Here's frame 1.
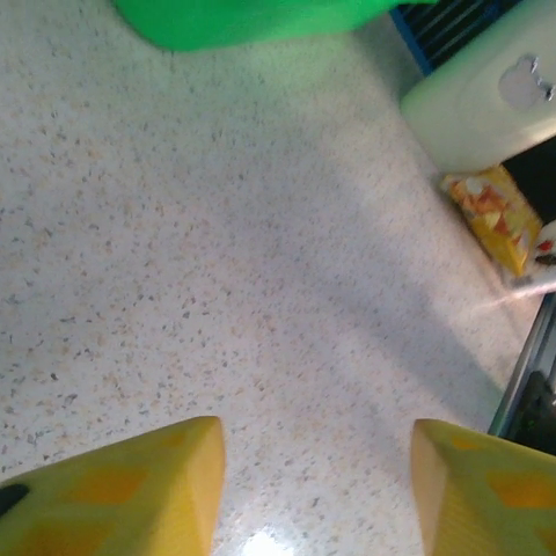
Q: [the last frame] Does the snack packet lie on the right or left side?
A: right
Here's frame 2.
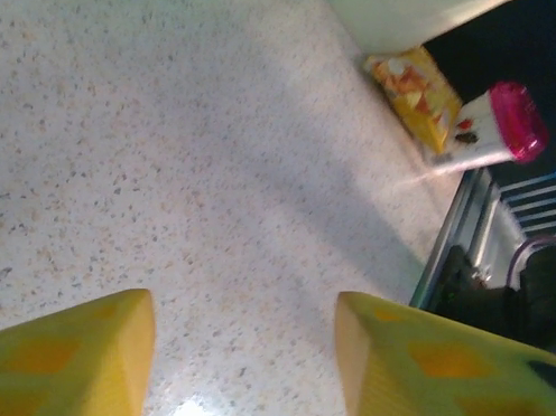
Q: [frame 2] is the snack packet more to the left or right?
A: right
